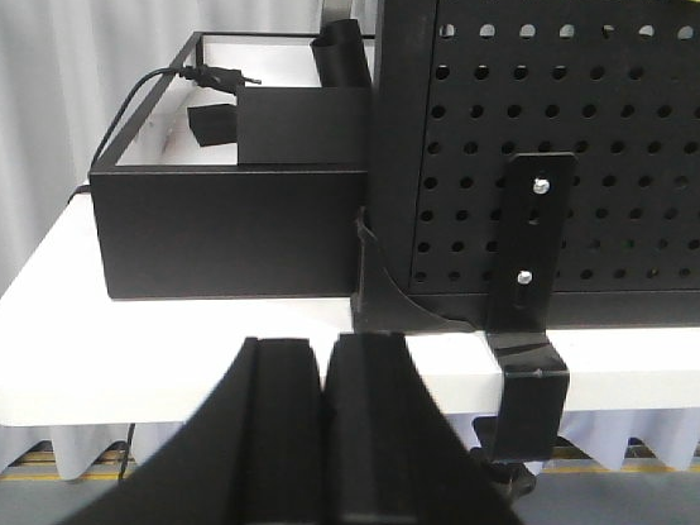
Query: Give the depth of point (210,254) relative to the camera. A rough figure will do.
Result: Roughly 320 millimeters.
Query: Say whether point (689,25) sits closer to the lens than the white table at (186,361) does. (Y/N)
Result: Y
Query: Which one is less deep in the scene, point (452,42) or point (28,229)?
Result: point (452,42)
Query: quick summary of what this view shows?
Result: A dark gripper points toward a white tabletop holding an open black box and a black perforated panel that's fixed with a bracket at the table edge.
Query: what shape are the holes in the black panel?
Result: Small and round
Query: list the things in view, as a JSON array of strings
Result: ["black gripper fingers", "white table", "open black box", "black perforated panel", "black bracket", "black cable", "white curtain-like backdrop"]
